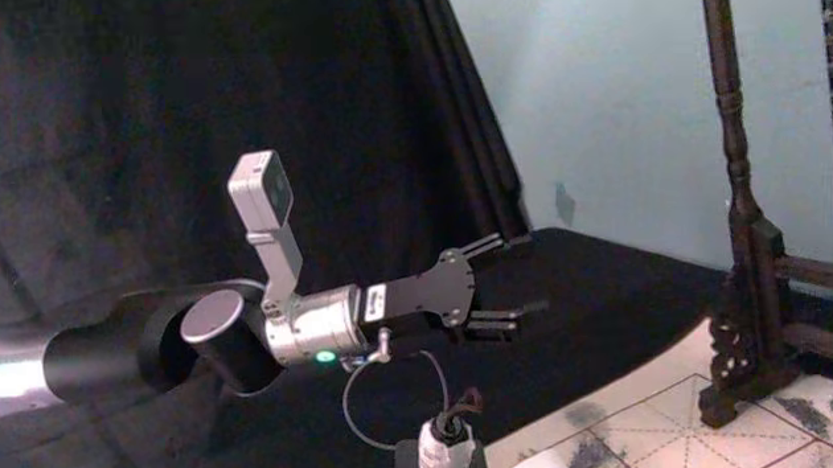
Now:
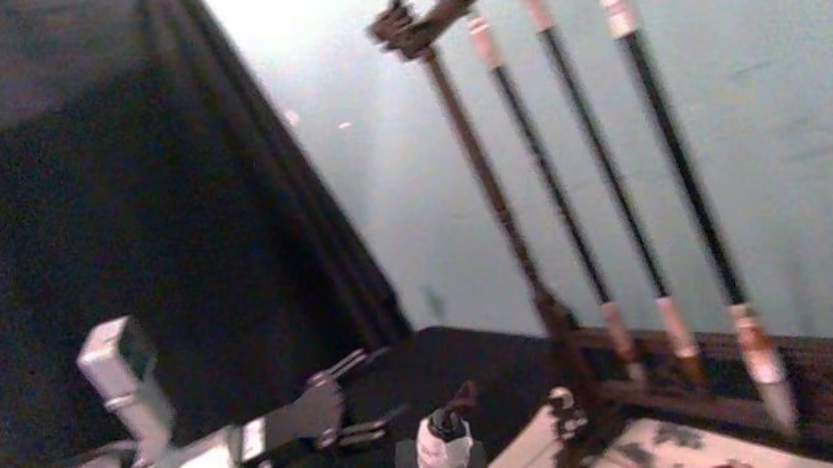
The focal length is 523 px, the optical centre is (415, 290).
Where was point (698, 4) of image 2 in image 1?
out of view
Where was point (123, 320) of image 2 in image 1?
[269, 153]
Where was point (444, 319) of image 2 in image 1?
[572, 222]
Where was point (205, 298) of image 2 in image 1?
[328, 155]
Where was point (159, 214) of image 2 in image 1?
[295, 59]
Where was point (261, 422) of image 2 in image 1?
[382, 288]
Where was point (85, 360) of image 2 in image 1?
[233, 186]
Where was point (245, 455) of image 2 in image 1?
[366, 317]
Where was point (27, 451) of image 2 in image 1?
[156, 271]
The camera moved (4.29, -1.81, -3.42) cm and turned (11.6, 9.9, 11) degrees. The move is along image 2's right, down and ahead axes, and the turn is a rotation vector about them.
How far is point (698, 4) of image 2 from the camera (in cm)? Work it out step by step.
In image 1: out of view, so can't triangulate
Depth by eye ~ 30.8 cm
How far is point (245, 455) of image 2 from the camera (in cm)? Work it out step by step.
In image 1: (366, 317)
Lens distortion: small
Corrected for the turn = (366, 317) rotated by (-11.6, -9.9, -11) degrees = (287, 447)
Disparity in x = 287 - 245 = 42 px
Pixels from centre = 287 - 415 = -128 px
Depth = (focal length * move right - pixels from centre * move ahead) / disparity = (523 * 4.29 - (-128) * (-3.42)) / 42 = (2243.67 - 437.76) / 42 = 1805.91 / 42 = 43.0 cm
